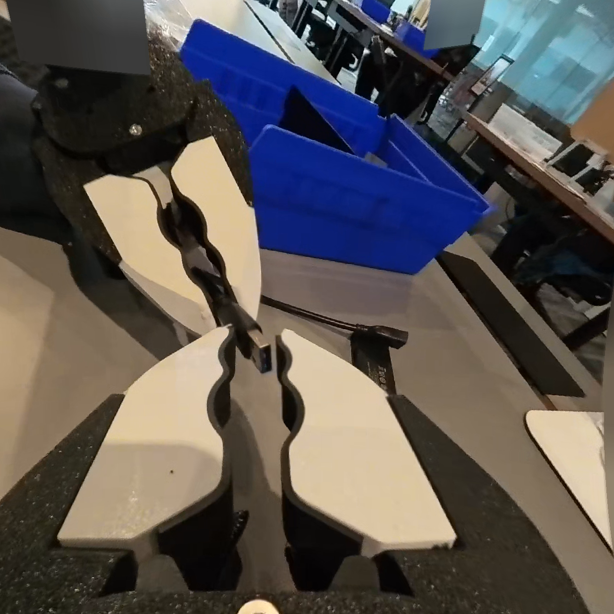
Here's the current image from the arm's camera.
the black hub at pixel (376, 366) distance to camera:
30.4 cm
depth excess of point (575, 445) over the plug at pixel (252, 349):
25.3 cm
point (584, 524) camera depth:
30.9 cm
camera range to point (120, 460):
6.8 cm
point (419, 288) camera depth:
47.7 cm
